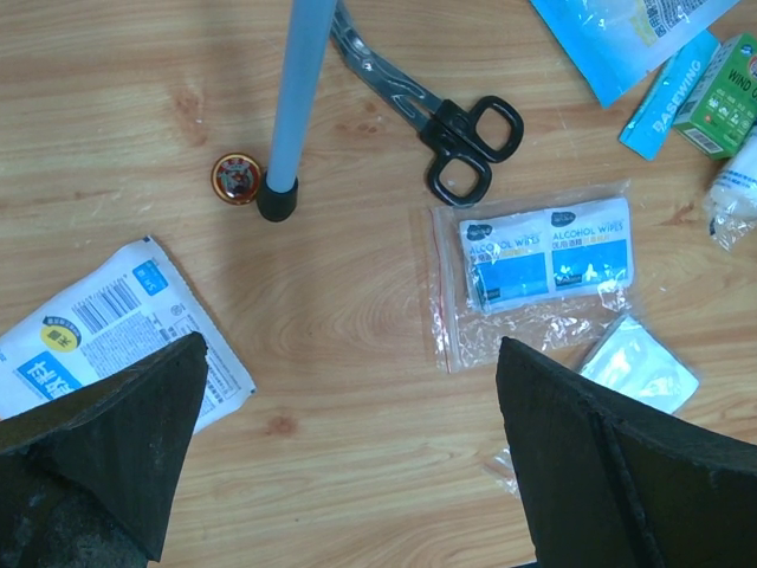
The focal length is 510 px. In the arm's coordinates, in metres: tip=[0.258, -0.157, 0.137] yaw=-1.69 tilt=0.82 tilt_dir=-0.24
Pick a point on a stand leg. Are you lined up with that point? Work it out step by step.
Stand leg: at (302, 95)
Spot straight below the gripper: (318, 302)
Offset right in the picture ≈ -0.012 m
Offset up in the picture ≈ 0.084 m
Picture right, in the arm's axes = (cos(yaw), sin(yaw)) = (cos(-1.69), sin(-1.69)) = (-0.119, -0.993)
Picture up, in the arm's axes = (-sin(yaw), cos(yaw)) = (0.993, -0.119)
Move = offset right × picture right + offset up × picture up = -0.012 × (-0.119, -0.993) + 0.084 × (0.993, -0.119) = (0.085, 0.002) m
Target = tip + move = (0.258, -0.157) + (0.085, 0.002) = (0.343, -0.155) m
Length of the move = √(0.085² + 0.002²) = 0.085 m
Lined up (within 0.02 m)? 0.085 ≥ 0.02, so no
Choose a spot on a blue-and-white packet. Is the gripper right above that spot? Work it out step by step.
Blue-and-white packet: at (104, 330)
Spot straight below the gripper: (318, 302)
Offset right in the picture ≈ -0.104 m
Offset up in the picture ≈ -0.011 m
Picture right, in the arm's axes = (cos(yaw), sin(yaw)) = (cos(-1.69), sin(-1.69)) = (-0.119, -0.993)
Picture up, in the arm's axes = (-sin(yaw), cos(yaw)) = (0.993, -0.119)
Move = offset right × picture right + offset up × picture up = -0.104 × (-0.119, -0.993) + (-0.011) × (0.993, -0.119) = (0.001, 0.105) m
Target = tip + move = (0.258, -0.157) + (0.001, 0.105) = (0.259, -0.052) m
Length of the move = √(0.001² + 0.105²) = 0.105 m
Lined up (within 0.02 m)? 0.105 ≥ 0.02, so no
